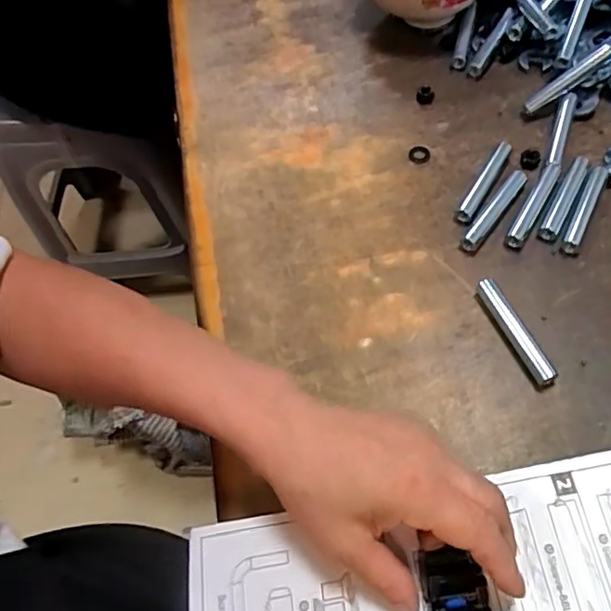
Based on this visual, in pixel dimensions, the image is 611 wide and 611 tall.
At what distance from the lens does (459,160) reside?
19.57 inches

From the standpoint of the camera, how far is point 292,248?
46.5cm

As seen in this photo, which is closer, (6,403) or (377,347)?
(377,347)

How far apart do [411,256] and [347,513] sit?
23.5 centimetres

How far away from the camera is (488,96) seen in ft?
1.759

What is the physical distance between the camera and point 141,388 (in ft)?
1.023

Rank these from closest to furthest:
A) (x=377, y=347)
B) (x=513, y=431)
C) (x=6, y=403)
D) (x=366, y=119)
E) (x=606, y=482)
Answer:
(x=606, y=482) < (x=513, y=431) < (x=377, y=347) < (x=366, y=119) < (x=6, y=403)

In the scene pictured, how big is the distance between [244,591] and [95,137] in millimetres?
830

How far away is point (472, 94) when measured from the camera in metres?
0.540

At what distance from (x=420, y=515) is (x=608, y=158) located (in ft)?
1.238

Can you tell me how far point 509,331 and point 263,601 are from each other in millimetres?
235

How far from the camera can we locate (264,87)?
57.7 cm

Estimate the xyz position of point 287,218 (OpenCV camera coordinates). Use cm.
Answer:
(-1.2, -7.5, 48.3)

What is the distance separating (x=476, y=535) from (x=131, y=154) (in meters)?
0.893

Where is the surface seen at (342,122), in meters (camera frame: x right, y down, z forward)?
(0.039, -0.177, 0.533)

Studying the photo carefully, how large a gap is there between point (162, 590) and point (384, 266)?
0.301 m

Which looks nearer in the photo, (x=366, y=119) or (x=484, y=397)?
(x=484, y=397)

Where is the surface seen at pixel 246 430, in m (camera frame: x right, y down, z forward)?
(-0.028, 0.063, 0.289)

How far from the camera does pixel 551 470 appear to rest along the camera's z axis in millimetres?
319

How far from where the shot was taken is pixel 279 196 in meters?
0.491

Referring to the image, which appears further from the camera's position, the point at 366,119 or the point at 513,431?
the point at 366,119

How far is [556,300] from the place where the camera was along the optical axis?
1.368 ft

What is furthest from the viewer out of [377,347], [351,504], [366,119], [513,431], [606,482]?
[366,119]
